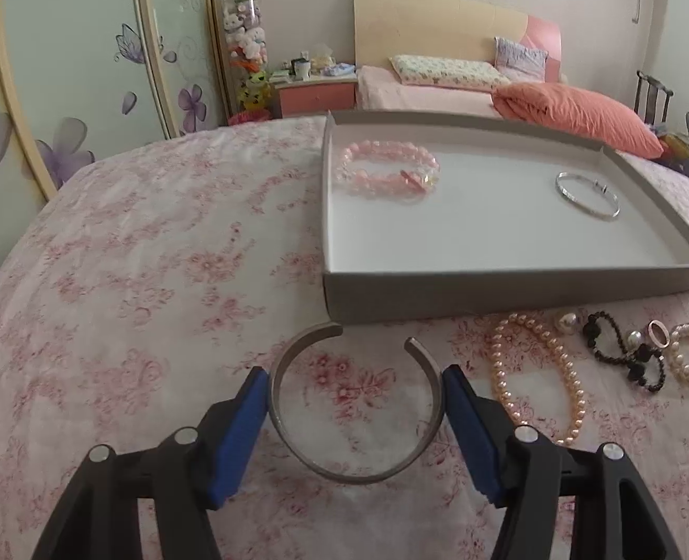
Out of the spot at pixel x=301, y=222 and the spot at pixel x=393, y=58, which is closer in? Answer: the spot at pixel x=301, y=222
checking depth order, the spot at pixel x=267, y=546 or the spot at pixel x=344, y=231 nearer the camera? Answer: the spot at pixel x=267, y=546
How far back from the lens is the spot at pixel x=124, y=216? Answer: 23.5 cm
